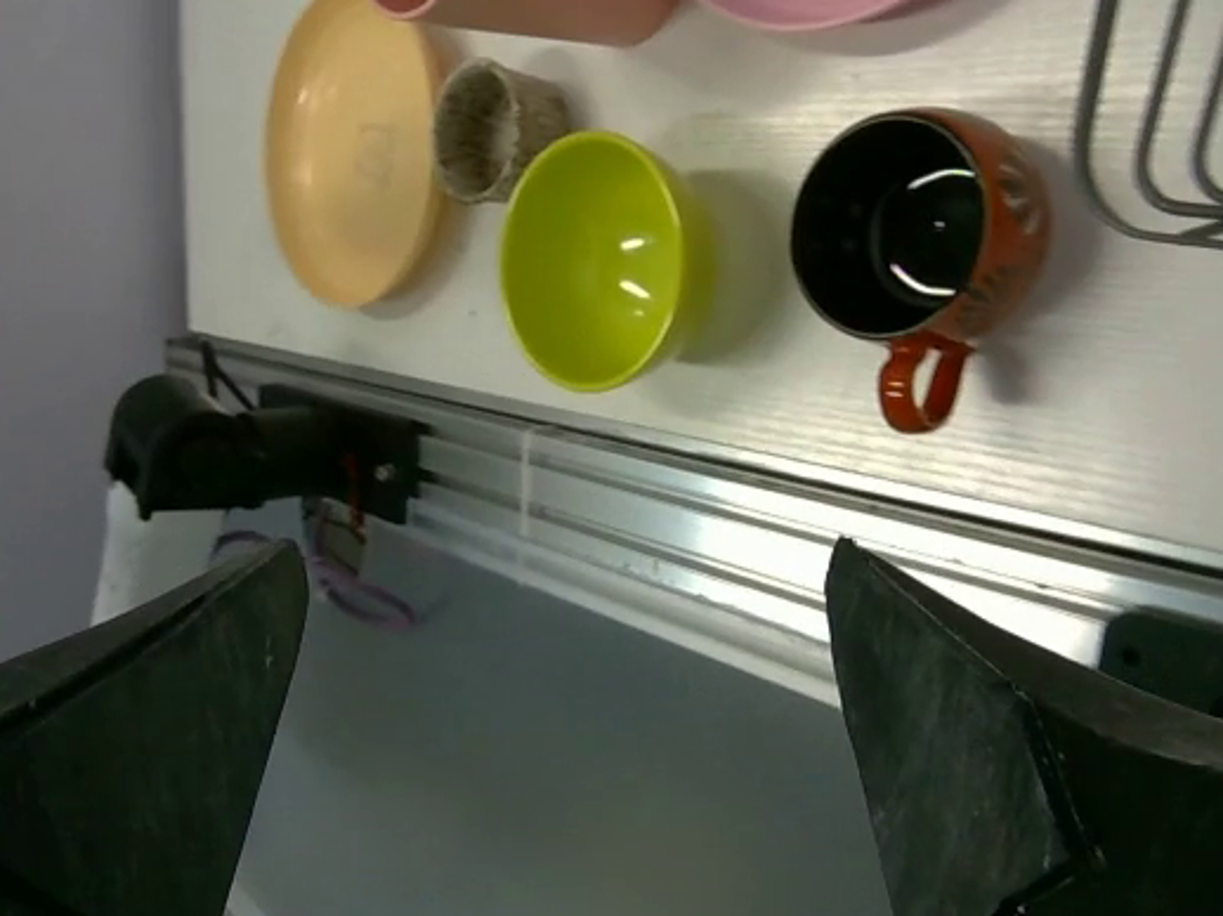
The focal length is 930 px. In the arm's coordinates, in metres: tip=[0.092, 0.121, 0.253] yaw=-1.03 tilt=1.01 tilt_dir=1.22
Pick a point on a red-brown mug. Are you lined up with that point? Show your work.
Red-brown mug: at (919, 223)
Going straight down, the gripper lands at: (1092, 420)
Gap right in the image ≈ -0.056 m
Gap up in the image ≈ 0.070 m
Image right, in the arm's axes = (cos(yaw), sin(yaw)) = (cos(-1.03), sin(-1.03)) = (0.515, -0.857)
Image up, in the arm's axes = (-sin(yaw), cos(yaw)) = (0.857, 0.515)
Move = gap right × image right + gap up × image up = -0.056 × (0.515, -0.857) + 0.070 × (0.857, 0.515) = (0.031, 0.084) m
Goal = tip + move = (0.092, 0.121) + (0.031, 0.084) = (0.123, 0.205) m
Distance to move = √(0.031² + 0.084²) = 0.090 m
Lined up (within 0.02 m)? 0.090 ≥ 0.02, so no
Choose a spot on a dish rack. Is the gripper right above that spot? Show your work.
Dish rack: at (1202, 123)
Going straight down, the gripper lands at: (1092, 420)
Gap right in the image ≈ 0.025 m
Gap up in the image ≈ 0.097 m
Image right, in the arm's axes = (cos(yaw), sin(yaw)) = (cos(-1.03), sin(-1.03)) = (0.515, -0.857)
Image up, in the arm's axes = (-sin(yaw), cos(yaw)) = (0.857, 0.515)
Move = gap right × image right + gap up × image up = 0.025 × (0.515, -0.857) + 0.097 × (0.857, 0.515) = (0.096, 0.029) m
Goal = tip + move = (0.092, 0.121) + (0.096, 0.029) = (0.188, 0.150) m
Distance to move = √(0.096² + 0.029²) = 0.100 m
Lined up (within 0.02 m)? 0.100 ≥ 0.02, so no
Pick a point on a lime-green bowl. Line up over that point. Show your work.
Lime-green bowl: at (605, 234)
Going straight down, the gripper lands at: (1092, 420)
Gap right in the image ≈ -0.214 m
Gap up in the image ≈ 0.073 m
Image right, in the arm's axes = (cos(yaw), sin(yaw)) = (cos(-1.03), sin(-1.03)) = (0.515, -0.857)
Image up, in the arm's axes = (-sin(yaw), cos(yaw)) = (0.857, 0.515)
Move = gap right × image right + gap up × image up = -0.214 × (0.515, -0.857) + 0.073 × (0.857, 0.515) = (-0.048, 0.221) m
Goal = tip + move = (0.092, 0.121) + (-0.048, 0.221) = (0.044, 0.342) m
Distance to move = √((-0.048)² + 0.221²) = 0.226 m
Lined up to begin with (within 0.02 m)? 0.226 ≥ 0.02, so no
